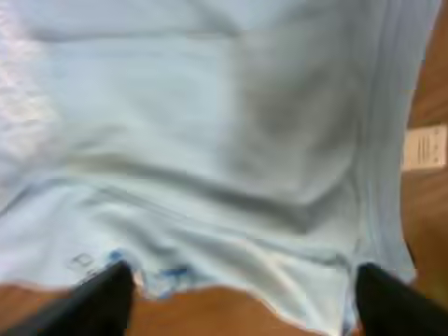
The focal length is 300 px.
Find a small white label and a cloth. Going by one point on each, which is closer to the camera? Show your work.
Small white label: pixel (426, 143), depth: about 17.3 cm
Cloth: pixel (176, 127), depth: about 19.4 cm
Comparison: 17.3 < 19.4
Closer: small white label
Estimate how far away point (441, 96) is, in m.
0.160
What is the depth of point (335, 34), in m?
0.153
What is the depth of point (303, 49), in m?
0.160
